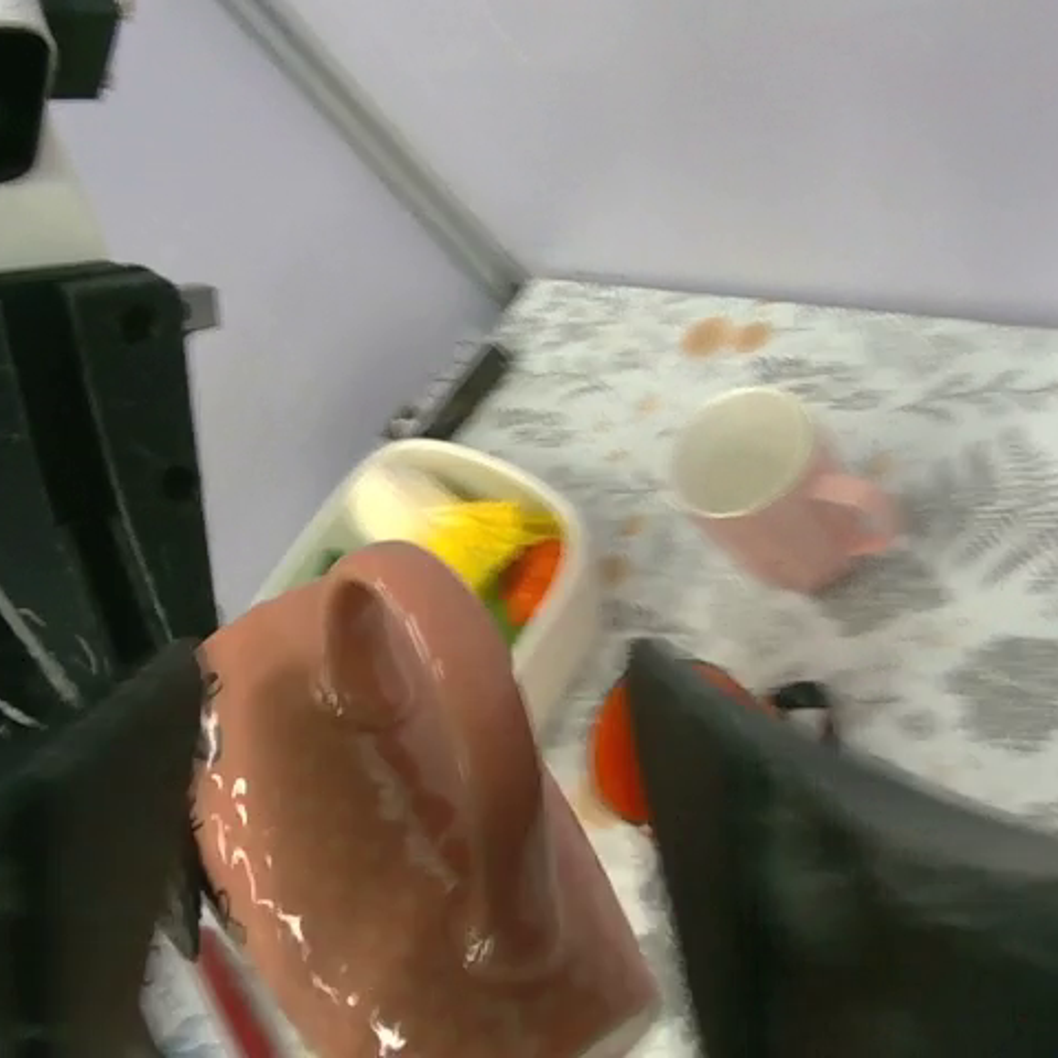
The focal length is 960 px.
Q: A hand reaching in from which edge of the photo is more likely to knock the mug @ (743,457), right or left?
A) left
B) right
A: B
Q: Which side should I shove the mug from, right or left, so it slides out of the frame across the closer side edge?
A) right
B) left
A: B
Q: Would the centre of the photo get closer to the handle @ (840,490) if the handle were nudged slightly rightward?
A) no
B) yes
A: A
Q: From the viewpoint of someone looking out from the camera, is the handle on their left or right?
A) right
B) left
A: A
